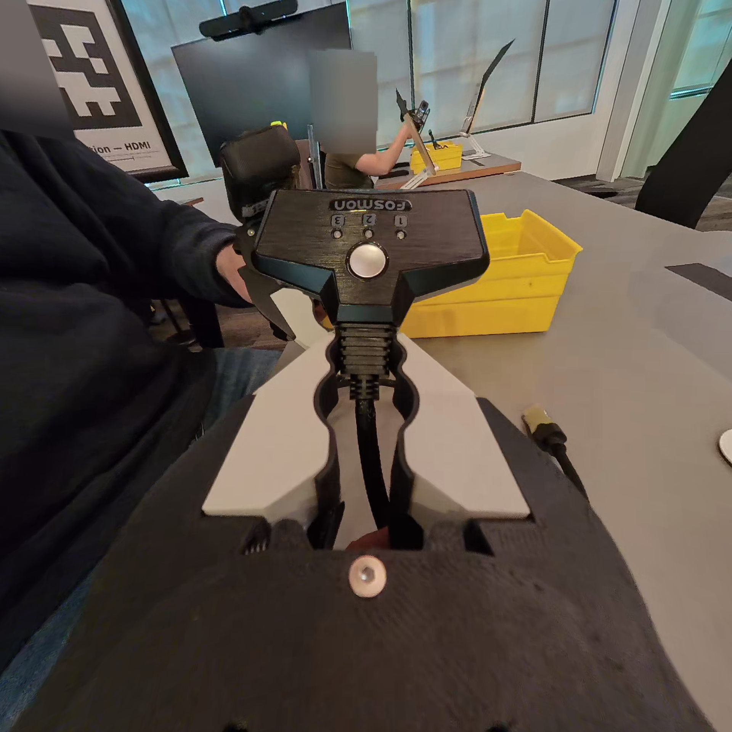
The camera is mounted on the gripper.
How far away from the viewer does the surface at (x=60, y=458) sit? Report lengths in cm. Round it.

25

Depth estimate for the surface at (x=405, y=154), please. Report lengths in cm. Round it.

347

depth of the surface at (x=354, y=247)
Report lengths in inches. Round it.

5

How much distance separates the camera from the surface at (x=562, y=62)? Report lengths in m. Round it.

3.70

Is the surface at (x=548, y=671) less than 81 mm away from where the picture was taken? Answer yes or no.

yes

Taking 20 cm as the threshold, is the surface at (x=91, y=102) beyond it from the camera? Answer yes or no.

yes

